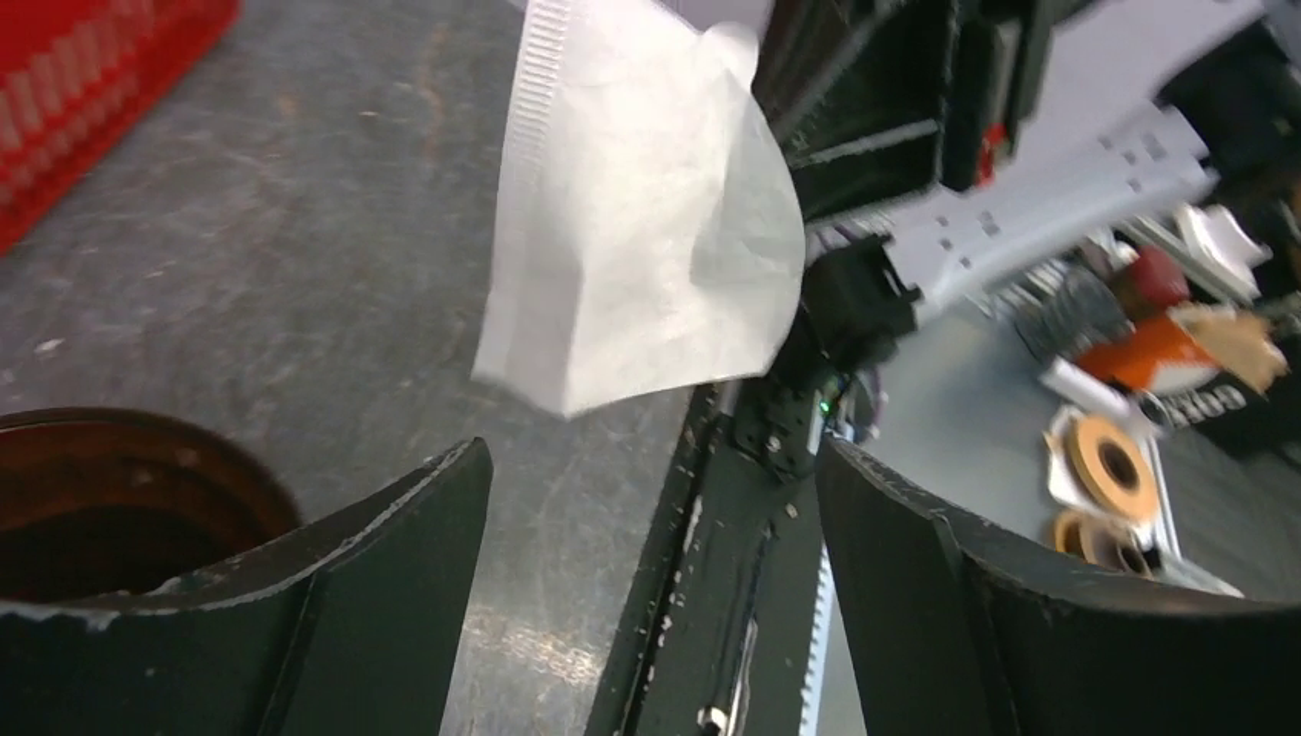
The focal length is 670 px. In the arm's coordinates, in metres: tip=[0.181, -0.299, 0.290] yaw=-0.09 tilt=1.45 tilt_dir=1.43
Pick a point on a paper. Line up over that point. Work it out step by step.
Paper: pixel (648, 241)
Spot straight below the gripper: (446, 650)
Error right in the image ≈ -0.003 m
Error up in the image ≈ 0.059 m
Image right, in the arm's axes = (cos(yaw), sin(yaw)) = (cos(-0.09), sin(-0.09)) = (0.996, -0.090)
Image up, in the arm's axes = (-sin(yaw), cos(yaw)) = (0.090, 0.996)
Move = error right × image right + error up × image up = -0.003 × (0.996, -0.090) + 0.059 × (0.090, 0.996) = (0.002, 0.059) m
Goal = tip + move = (0.181, -0.299) + (0.002, 0.059) = (0.183, -0.240) m
Length of the move = √(0.002² + 0.059²) = 0.059 m
Lined up before moving (within 0.02 m)? 0.059 ≥ 0.02, so no
